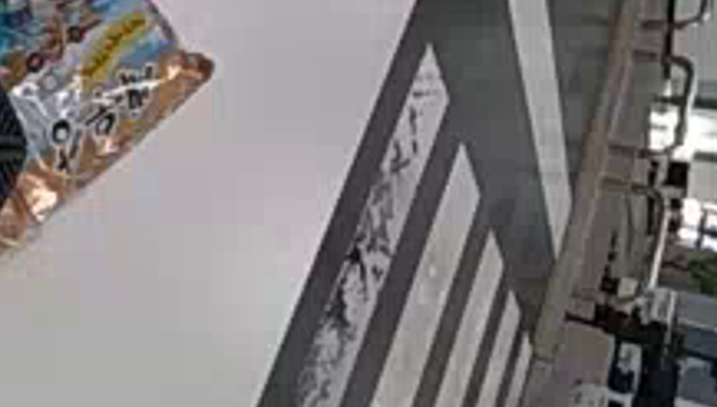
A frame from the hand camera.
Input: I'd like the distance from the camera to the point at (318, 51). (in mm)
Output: 486 mm
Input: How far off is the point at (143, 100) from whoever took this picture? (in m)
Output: 0.31 m
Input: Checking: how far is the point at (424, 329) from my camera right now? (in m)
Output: 3.47 m
